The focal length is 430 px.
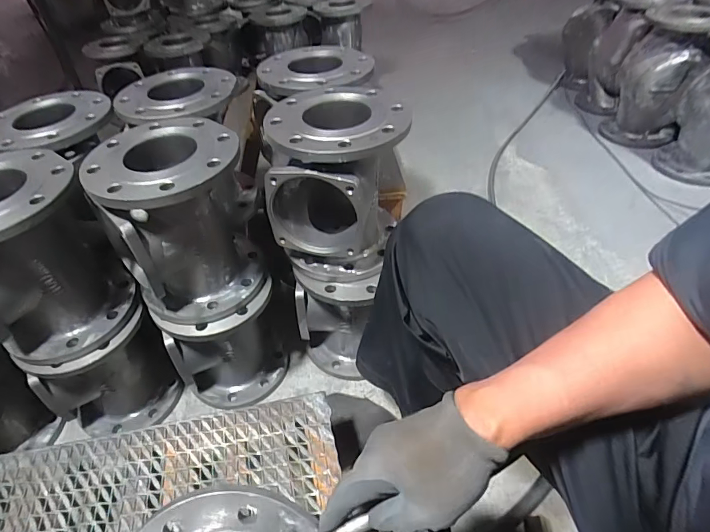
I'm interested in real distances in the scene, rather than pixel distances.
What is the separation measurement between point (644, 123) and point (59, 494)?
182.4 centimetres

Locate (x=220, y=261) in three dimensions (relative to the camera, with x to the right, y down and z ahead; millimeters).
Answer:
(-217, -8, 662)

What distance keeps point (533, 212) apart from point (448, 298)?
0.916m

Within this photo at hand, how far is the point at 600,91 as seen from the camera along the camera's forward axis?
1731mm

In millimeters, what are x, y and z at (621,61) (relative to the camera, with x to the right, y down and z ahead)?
(877, -682, 1529)

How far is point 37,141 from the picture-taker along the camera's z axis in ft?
2.006

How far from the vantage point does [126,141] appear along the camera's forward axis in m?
0.596

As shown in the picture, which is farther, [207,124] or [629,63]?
[629,63]

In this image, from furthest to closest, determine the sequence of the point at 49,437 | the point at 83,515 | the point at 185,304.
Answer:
the point at 49,437 → the point at 185,304 → the point at 83,515

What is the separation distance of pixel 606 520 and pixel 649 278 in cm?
19.9

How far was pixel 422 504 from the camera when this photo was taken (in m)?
0.325

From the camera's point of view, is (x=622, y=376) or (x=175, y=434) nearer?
(x=622, y=376)

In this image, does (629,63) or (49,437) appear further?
(629,63)

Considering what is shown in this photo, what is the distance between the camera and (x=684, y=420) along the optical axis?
1.261ft

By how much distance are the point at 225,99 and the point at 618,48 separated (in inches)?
56.98

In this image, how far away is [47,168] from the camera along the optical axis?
0.544 meters

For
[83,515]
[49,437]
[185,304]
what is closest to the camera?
[83,515]

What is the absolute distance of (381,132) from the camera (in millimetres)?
593

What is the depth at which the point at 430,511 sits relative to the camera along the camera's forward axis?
1.062 ft

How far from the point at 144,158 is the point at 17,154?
19.2cm

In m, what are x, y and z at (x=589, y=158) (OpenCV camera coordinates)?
(0.755, -0.350, 1.488)

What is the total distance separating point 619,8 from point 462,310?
1.619m

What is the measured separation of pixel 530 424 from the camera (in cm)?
33.2
